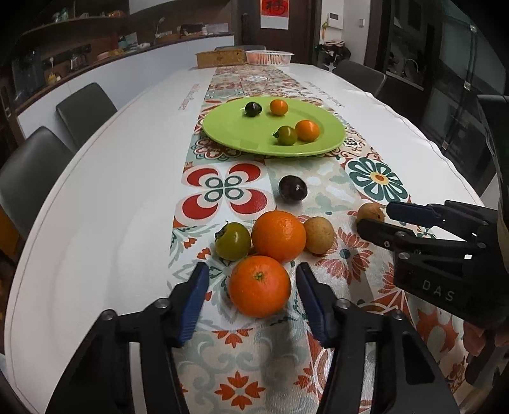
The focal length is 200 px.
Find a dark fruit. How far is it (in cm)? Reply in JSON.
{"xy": [292, 187], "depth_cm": 17.4}
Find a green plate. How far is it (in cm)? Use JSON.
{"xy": [226, 124], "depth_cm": 27.8}
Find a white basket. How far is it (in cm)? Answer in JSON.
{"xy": [264, 58], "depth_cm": 76.8}
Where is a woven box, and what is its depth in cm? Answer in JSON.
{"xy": [232, 56], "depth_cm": 76.5}
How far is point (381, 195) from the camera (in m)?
0.195
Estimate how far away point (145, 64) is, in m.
1.233
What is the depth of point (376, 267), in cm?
14.2
